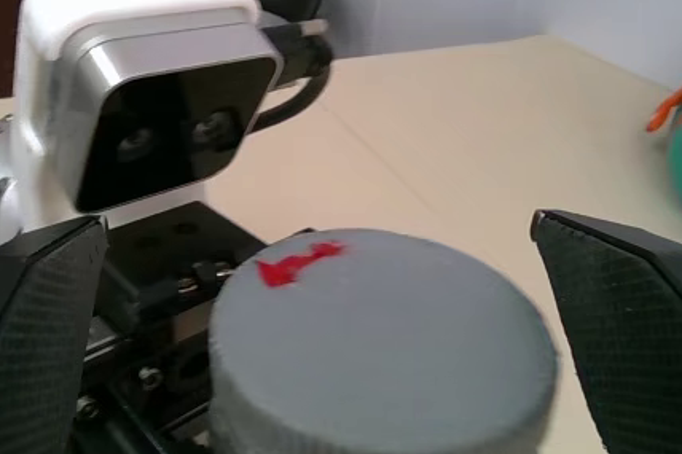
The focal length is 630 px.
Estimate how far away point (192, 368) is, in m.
0.137
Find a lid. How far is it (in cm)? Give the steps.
Pixel: (384, 363)
Endpoints: (210, 343), (553, 388)
Size in the image = √((553 − 210)² + (388 − 343)²) = 346 px
True size ≈ 4.6 cm
Depth = focal length × true size ÷ size in the image = 630 × 4.6 ÷ 346 = 8.4 cm
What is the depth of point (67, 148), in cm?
12.3
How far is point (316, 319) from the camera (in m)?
0.086
